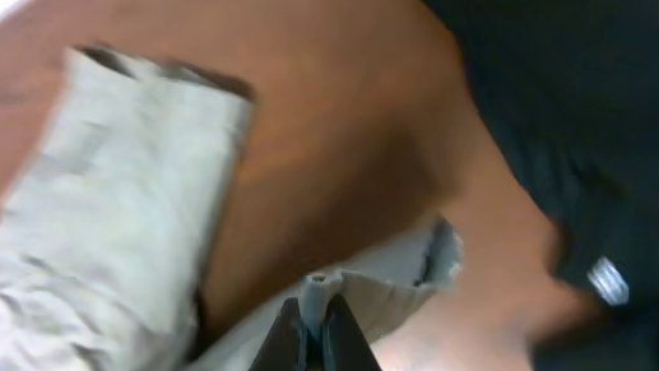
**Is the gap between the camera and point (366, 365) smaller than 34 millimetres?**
No

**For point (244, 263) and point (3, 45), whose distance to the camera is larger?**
Point (3, 45)

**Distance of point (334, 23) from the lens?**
371 millimetres

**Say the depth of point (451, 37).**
342 millimetres

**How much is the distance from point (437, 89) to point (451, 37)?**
46 millimetres

